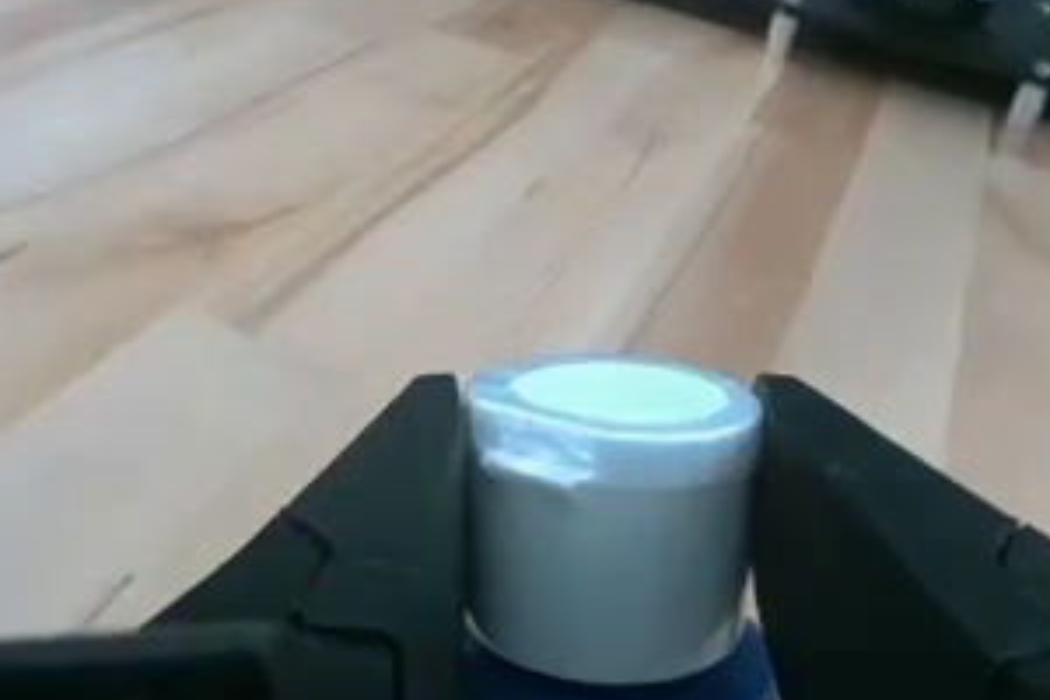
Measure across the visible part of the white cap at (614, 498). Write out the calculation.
Real size ≈ 2.8 cm
Edges: (614, 358), (614, 680)
Size in pixels = 680 - 358 = 322 px
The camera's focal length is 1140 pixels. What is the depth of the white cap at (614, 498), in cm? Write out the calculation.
Depth = focal length × real size / size in pixels = 1140 × 2.8 / 322 = 9.9 cm
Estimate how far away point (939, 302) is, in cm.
33.0
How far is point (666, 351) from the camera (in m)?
0.284
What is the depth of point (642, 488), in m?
0.090
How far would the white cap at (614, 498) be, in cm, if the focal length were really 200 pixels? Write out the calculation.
Depth = focal length × real size / size in pixels = 200 × 2.8 / 322 = 1.7 cm
